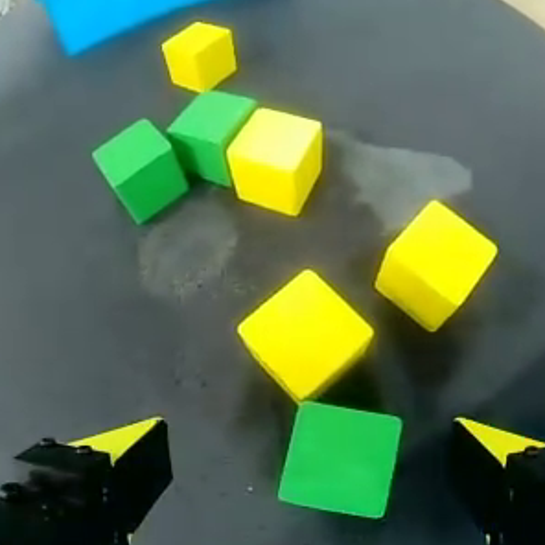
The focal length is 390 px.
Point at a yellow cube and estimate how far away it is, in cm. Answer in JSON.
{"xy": [304, 334], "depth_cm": 11.2}
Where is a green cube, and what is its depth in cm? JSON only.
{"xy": [339, 459], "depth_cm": 9.6}
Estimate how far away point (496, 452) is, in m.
0.09
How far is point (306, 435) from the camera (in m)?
0.10
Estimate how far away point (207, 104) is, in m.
0.15
